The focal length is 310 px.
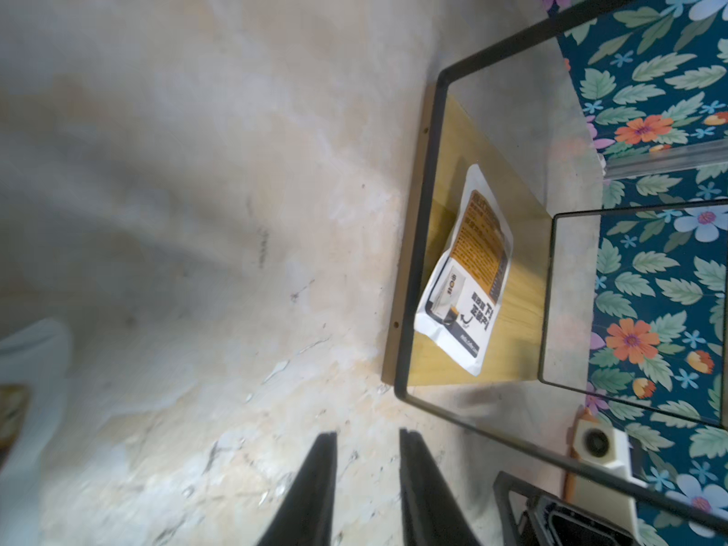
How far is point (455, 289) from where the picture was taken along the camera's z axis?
216 millimetres

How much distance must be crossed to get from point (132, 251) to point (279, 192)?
0.063 metres

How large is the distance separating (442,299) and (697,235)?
75.0 cm

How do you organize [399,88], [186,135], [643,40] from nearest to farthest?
[186,135] → [399,88] → [643,40]

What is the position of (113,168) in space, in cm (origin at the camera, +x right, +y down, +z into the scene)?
(-8.5, -3.3, 10.7)

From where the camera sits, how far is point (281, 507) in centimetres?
6.9

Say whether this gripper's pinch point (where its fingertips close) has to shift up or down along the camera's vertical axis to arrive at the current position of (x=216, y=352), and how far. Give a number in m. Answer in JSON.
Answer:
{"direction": "up", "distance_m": 0.020}

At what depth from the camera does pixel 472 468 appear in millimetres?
284

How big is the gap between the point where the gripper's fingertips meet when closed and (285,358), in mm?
72

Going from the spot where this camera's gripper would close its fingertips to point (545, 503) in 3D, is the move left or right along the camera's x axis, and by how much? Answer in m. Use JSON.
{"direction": "right", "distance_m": 0.125}

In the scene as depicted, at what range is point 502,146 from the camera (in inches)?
12.28

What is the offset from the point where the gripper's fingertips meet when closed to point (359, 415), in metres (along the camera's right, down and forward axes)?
(-0.006, 0.030, 0.091)

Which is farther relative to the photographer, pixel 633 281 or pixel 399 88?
pixel 633 281

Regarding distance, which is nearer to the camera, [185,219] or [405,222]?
[185,219]

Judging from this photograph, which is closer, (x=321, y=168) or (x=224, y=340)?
(x=224, y=340)

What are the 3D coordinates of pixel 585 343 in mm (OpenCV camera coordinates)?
(456, 135, 612)

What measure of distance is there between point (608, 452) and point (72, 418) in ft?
1.125

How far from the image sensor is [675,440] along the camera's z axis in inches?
22.96

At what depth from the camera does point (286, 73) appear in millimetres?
149

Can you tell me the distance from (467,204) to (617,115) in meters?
0.578

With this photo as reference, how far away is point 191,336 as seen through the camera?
12.4cm

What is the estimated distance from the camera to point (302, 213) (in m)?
0.157

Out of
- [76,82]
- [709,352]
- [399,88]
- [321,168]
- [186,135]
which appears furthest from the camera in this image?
[709,352]

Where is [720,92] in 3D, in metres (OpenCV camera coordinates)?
(0.586, -0.278, 0.486)

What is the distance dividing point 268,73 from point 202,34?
0.090 feet

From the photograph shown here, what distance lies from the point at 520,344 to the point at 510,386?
0.046 meters

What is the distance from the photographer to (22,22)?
9.3 cm
